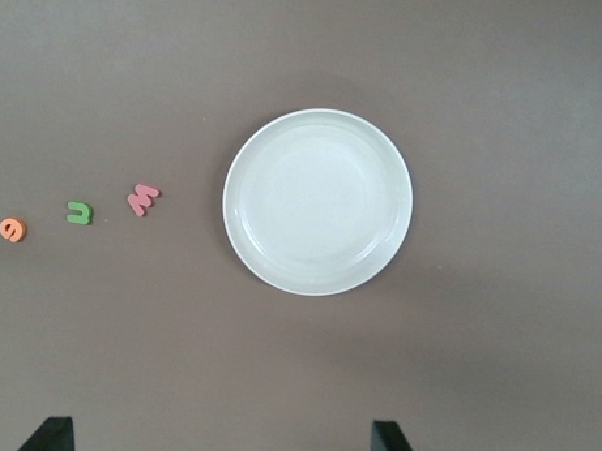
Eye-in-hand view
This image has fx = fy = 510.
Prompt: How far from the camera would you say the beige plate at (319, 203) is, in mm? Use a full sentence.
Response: The range from the camera to the beige plate at (319, 203) is 553 millimeters.

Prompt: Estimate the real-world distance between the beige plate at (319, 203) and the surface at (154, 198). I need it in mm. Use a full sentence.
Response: The actual distance between the beige plate at (319, 203) and the surface at (154, 198) is close to 180 millimeters.

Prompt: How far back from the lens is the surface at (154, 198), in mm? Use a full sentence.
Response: The surface at (154, 198) appears at a camera distance of 546 millimeters.

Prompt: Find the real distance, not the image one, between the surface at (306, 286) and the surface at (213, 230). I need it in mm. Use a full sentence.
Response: The surface at (213, 230) lies at a distance from the surface at (306, 286) of about 120 millimeters.

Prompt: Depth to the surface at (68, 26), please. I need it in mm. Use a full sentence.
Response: Looking through the camera, the surface at (68, 26) is about 507 millimeters away.

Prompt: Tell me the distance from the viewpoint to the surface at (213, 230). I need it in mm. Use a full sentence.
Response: The surface at (213, 230) is at a depth of 557 millimeters.

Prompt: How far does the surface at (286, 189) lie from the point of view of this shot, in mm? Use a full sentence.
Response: The estimated depth of the surface at (286, 189) from the camera is 548 millimeters.

